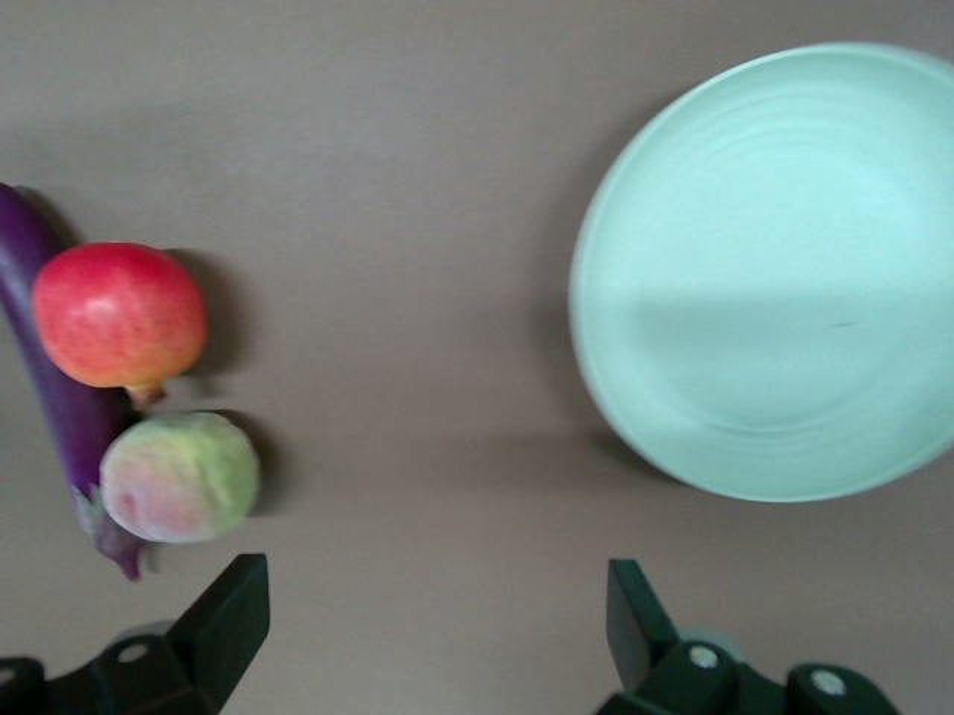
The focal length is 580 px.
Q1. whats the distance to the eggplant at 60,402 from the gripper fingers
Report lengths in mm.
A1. It's 277 mm.

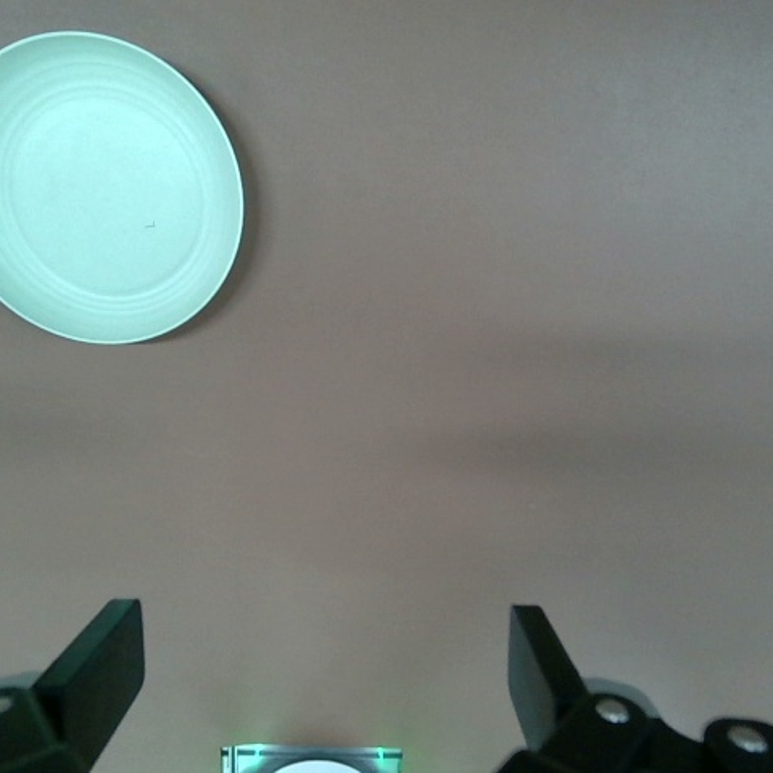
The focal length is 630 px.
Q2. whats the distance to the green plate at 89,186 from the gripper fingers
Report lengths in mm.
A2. It's 443 mm.

